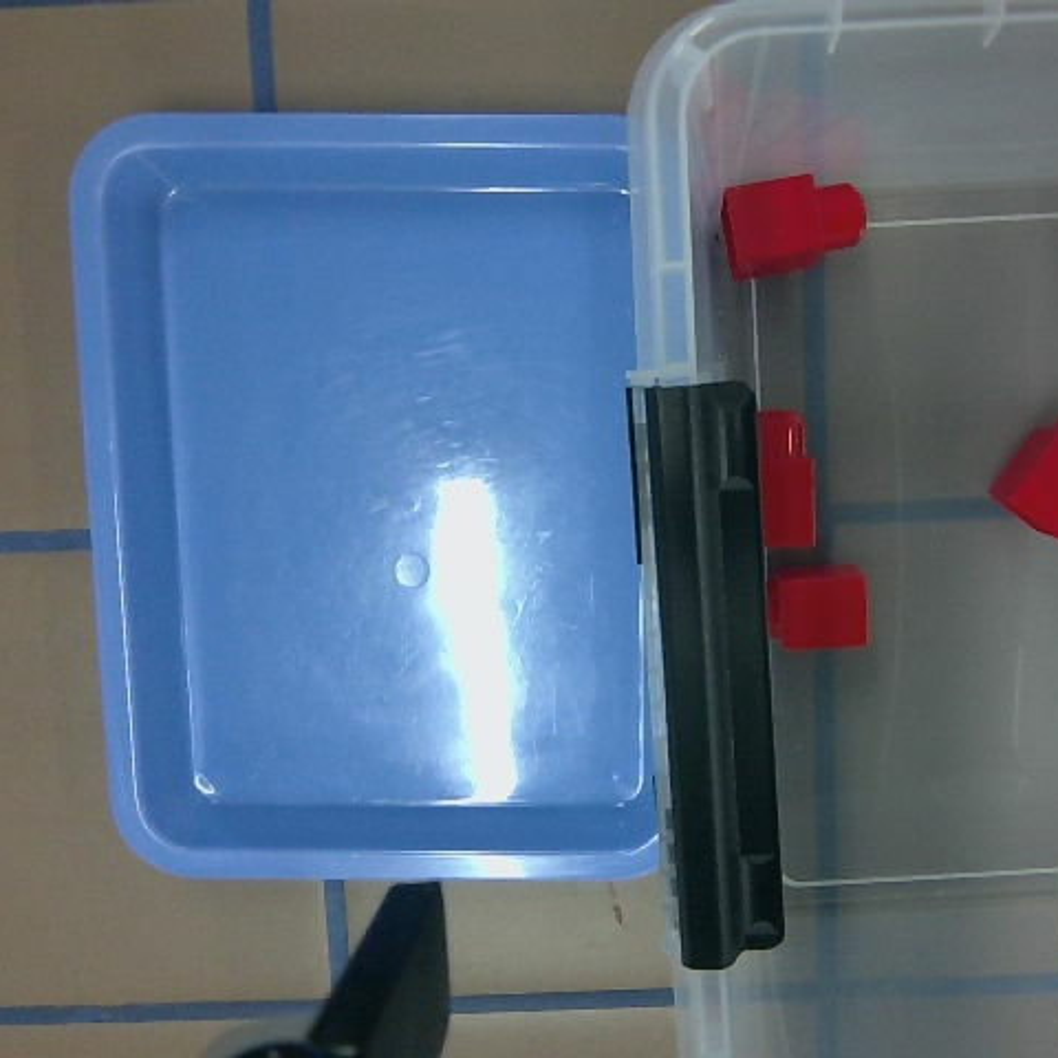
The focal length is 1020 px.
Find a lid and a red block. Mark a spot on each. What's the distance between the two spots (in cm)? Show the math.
Lid: pixel (353, 325), depth ≈ 45.1 cm
Red block: pixel (1054, 479), depth ≈ 42.9 cm
Gap in the image plane ≈ 30.9 cm
Depth gap = 45.1 − 42.9 = 2.2 cm
Distance = √(gap in the image plane² + depth gap²) = √(30.9² + 2.2²) = 31.0 cm
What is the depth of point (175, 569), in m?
0.462
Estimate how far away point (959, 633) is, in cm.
47.0
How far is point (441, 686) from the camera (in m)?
0.474
